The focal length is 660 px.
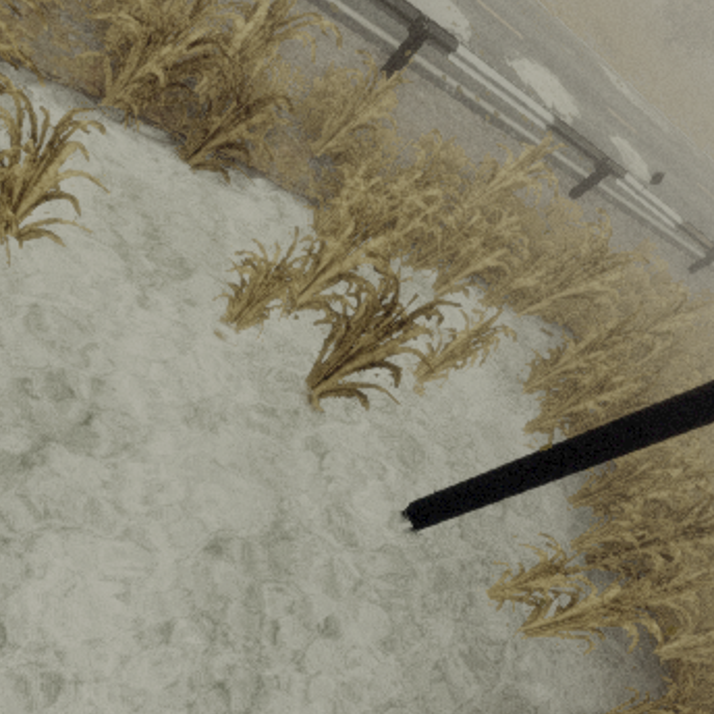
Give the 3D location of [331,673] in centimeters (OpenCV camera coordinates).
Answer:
(-21, 258, 519)

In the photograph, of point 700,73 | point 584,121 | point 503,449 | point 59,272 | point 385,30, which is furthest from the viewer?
point 700,73

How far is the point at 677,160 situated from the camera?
20.4 m

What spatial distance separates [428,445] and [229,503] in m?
2.69

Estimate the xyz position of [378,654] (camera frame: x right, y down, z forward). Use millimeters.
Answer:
(188, 2592, 5553)

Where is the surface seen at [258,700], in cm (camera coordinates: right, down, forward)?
(-73, 255, 471)

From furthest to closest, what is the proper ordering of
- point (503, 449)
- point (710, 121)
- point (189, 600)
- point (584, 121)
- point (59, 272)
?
point (710, 121)
point (584, 121)
point (503, 449)
point (59, 272)
point (189, 600)

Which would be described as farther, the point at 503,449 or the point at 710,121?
the point at 710,121

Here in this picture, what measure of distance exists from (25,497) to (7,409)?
67 cm

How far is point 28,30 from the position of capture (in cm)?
624

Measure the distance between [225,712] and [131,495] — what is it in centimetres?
172

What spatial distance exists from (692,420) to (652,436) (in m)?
0.30

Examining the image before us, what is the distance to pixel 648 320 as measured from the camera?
1061 cm

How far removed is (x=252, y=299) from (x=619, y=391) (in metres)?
4.54

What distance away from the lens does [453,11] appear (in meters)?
13.2

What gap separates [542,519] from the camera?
26.1 feet

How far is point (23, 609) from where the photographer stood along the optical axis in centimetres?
412

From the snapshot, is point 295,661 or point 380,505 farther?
point 380,505

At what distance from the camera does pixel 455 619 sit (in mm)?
6289

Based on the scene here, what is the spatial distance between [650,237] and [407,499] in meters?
11.6

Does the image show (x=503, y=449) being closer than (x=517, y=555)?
No

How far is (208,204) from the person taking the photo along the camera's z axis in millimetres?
7128

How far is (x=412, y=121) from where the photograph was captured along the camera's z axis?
1034cm
